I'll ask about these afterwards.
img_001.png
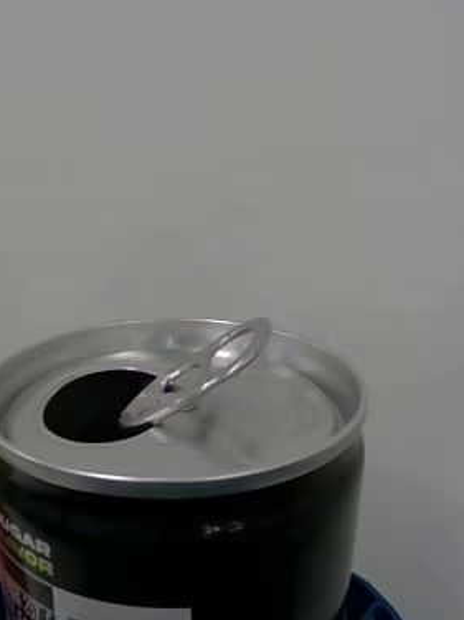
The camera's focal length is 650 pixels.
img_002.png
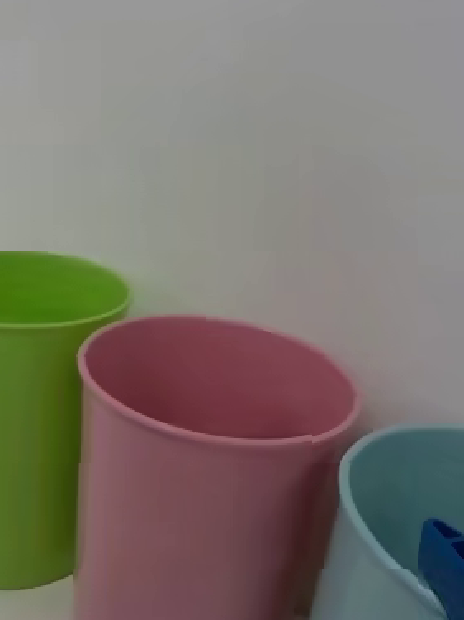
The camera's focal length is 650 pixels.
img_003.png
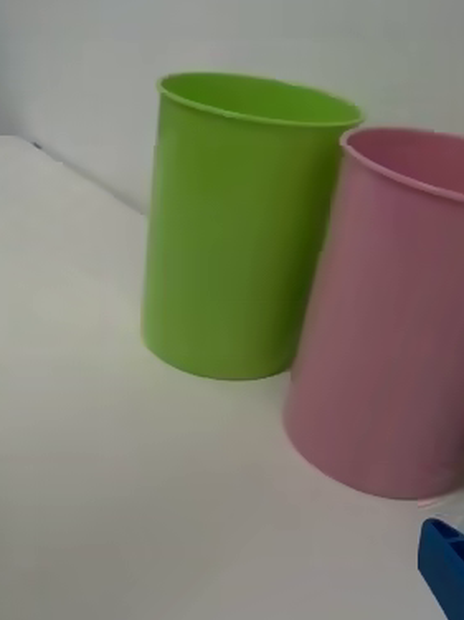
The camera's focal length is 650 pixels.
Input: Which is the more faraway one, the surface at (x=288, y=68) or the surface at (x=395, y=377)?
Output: surface at (x=288, y=68)
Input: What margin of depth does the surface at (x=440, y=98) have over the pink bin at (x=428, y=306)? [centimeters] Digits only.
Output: 15.1
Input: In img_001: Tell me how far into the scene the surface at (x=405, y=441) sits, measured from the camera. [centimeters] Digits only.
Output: 24.1
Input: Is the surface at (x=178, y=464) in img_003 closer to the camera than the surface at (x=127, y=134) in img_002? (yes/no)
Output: Yes
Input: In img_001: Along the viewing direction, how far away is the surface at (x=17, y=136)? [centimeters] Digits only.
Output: 23.7
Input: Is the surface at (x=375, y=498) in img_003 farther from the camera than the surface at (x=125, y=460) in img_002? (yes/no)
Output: Yes
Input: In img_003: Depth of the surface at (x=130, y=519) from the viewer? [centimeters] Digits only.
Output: 40.5
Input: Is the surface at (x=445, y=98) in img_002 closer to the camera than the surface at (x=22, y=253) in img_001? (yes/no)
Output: No
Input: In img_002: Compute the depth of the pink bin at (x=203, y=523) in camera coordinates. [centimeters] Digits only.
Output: 32.2
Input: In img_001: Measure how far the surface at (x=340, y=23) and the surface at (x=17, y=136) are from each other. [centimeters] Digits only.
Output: 11.8
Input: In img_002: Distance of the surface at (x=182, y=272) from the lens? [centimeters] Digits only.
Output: 52.4
